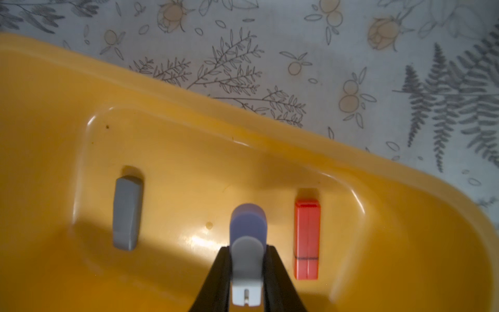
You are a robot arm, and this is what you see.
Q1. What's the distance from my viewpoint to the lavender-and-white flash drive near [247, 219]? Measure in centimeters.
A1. 8.4 centimeters

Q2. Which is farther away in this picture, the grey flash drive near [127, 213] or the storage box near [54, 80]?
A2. the grey flash drive

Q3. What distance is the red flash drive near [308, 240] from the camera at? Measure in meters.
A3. 0.123 meters

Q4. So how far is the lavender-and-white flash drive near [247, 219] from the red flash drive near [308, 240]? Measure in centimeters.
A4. 6.4 centimeters

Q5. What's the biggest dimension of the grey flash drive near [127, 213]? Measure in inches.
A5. 2.2 inches

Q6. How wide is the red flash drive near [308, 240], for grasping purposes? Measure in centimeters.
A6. 1.7 centimeters

